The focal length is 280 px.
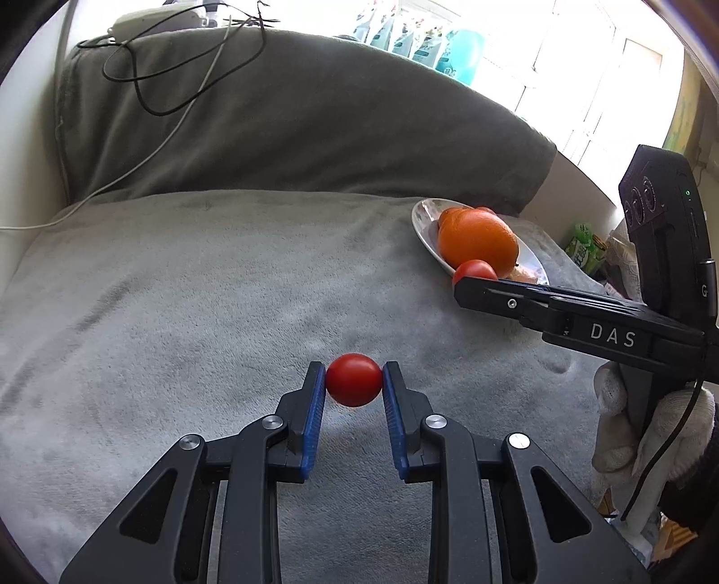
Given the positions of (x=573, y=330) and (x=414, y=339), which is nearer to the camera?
(x=573, y=330)

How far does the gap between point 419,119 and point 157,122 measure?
1.064 feet

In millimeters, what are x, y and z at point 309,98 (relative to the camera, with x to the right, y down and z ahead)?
(-50, -223, 246)

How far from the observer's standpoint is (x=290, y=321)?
17.7 centimetres

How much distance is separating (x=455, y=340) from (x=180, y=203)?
287 mm

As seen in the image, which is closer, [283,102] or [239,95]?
[239,95]

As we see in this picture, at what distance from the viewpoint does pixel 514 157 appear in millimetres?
385

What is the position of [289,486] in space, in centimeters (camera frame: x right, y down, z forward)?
(-3.1, 9.0, 10.7)

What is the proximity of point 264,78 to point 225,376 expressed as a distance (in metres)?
0.287

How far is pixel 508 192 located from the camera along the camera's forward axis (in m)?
0.443

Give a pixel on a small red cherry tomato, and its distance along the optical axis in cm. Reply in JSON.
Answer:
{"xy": [353, 379], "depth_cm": 11.1}

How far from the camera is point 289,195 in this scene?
0.285 metres

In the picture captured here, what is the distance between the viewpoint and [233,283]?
0.185 metres

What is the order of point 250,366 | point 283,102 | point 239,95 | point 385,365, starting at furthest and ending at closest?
point 283,102, point 239,95, point 250,366, point 385,365

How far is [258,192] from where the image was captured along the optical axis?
0.274m

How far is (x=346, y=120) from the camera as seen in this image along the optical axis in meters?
0.282

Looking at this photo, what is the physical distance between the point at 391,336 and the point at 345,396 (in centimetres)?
8.5

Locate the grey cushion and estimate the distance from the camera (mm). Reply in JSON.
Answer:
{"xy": [202, 292], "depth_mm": 172}

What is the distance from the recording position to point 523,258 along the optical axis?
29.6 cm
